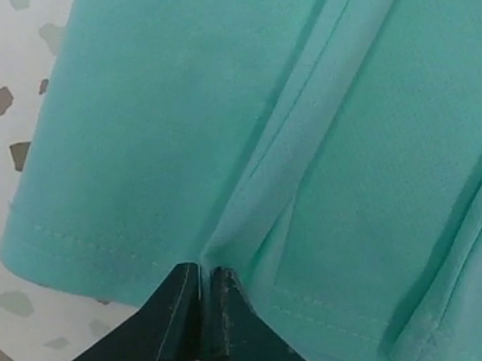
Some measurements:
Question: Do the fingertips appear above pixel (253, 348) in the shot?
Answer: Yes.

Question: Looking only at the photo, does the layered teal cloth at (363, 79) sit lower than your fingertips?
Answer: No.

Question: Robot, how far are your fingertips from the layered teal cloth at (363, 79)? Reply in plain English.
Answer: Straight-line range from the fingertips to the layered teal cloth: 0.071 meters.

